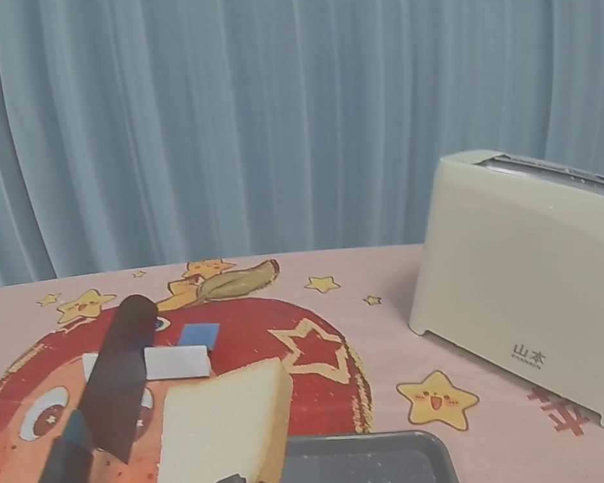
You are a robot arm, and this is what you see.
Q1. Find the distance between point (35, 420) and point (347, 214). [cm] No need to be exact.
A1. 93 cm

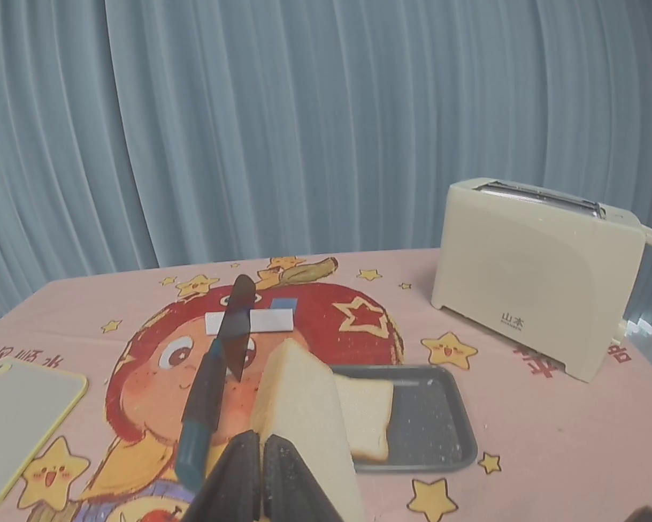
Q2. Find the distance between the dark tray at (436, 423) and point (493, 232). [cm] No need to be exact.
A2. 20 cm

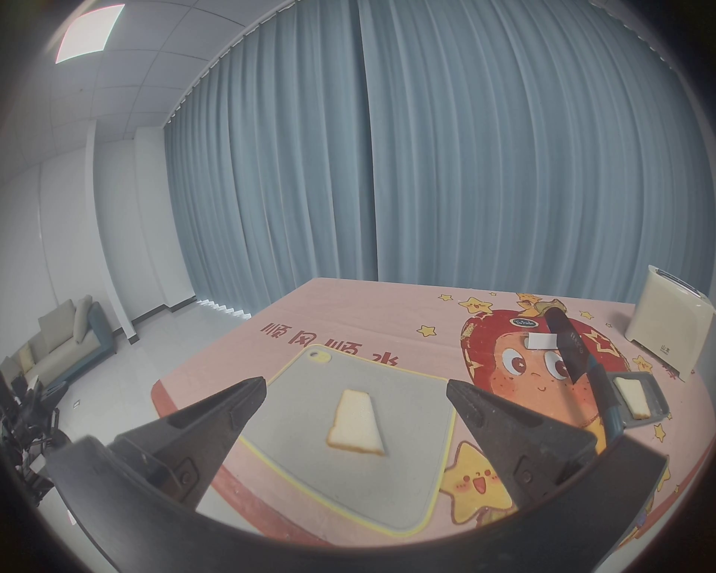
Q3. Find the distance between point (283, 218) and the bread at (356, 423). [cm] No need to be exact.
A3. 140 cm

